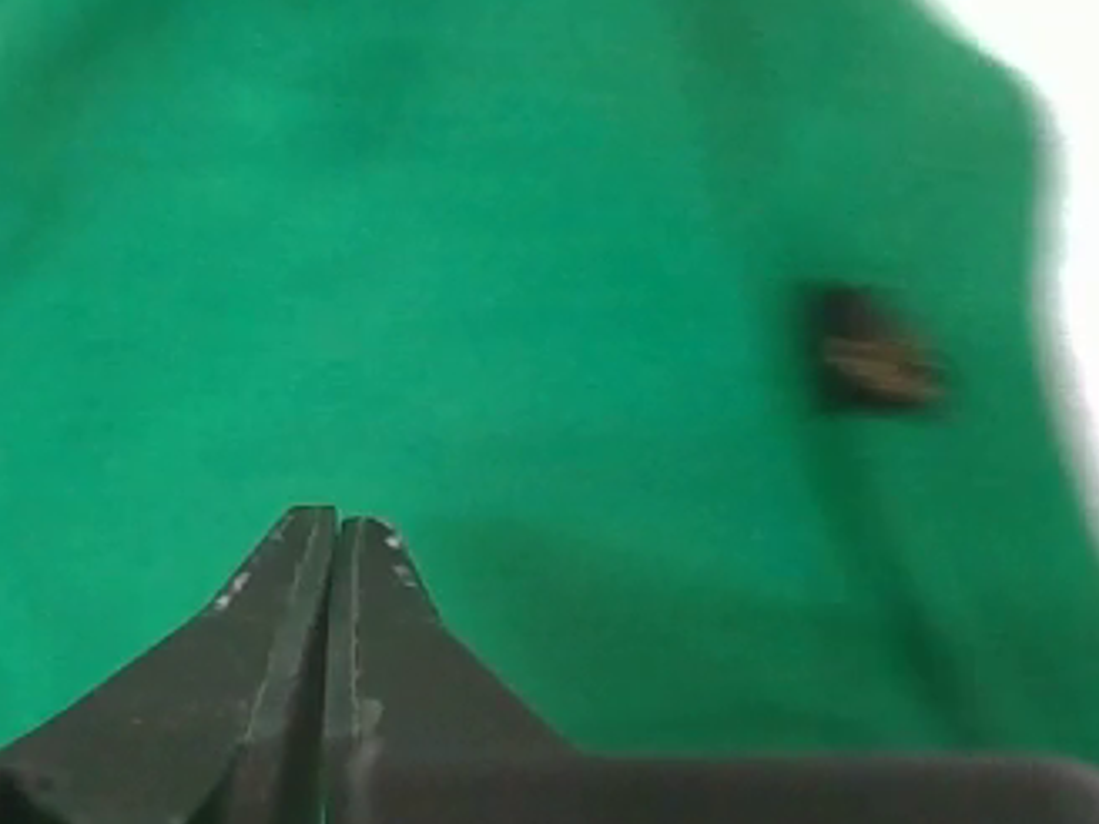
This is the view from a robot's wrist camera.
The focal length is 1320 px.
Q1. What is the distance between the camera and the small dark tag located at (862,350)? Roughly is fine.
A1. 0.16 meters

